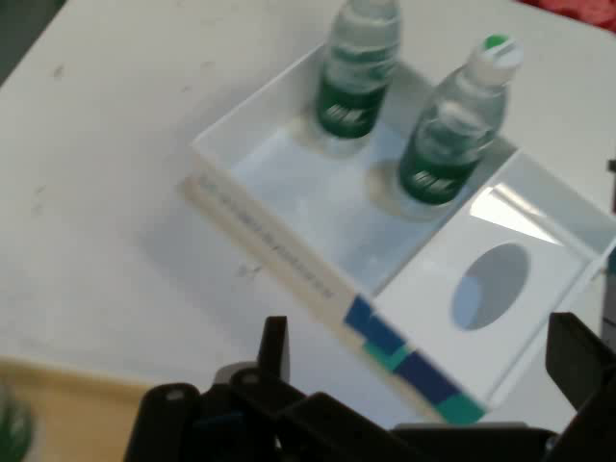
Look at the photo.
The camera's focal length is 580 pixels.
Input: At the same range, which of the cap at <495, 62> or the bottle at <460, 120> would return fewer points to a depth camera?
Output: the cap
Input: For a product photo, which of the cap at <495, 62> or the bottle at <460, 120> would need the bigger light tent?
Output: the bottle
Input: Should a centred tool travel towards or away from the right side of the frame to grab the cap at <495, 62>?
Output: towards
